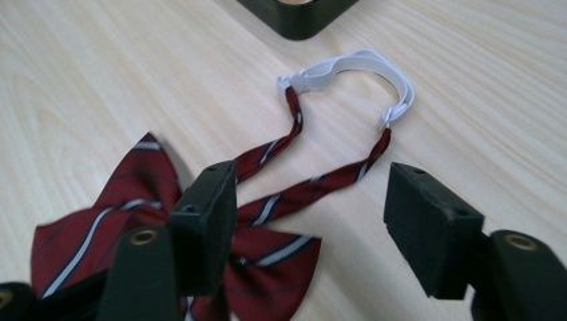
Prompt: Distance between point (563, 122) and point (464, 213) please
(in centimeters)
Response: Point (464, 213) lies at a distance from point (563, 122) of about 16.2 cm.

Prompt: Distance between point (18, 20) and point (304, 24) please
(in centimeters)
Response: Point (304, 24) lies at a distance from point (18, 20) of about 22.6 cm.

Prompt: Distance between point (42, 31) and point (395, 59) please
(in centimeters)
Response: Point (395, 59) lies at a distance from point (42, 31) of about 26.4 cm.

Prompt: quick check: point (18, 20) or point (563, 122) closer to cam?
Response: In the comparison between point (18, 20) and point (563, 122), the closer to the camera is point (563, 122).

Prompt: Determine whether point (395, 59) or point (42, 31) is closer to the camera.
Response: Comparing how far point (395, 59) and point (42, 31) are from the camera, the nearer is point (395, 59).

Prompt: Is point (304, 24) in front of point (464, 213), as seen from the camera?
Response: no

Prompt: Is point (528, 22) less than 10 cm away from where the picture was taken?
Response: no

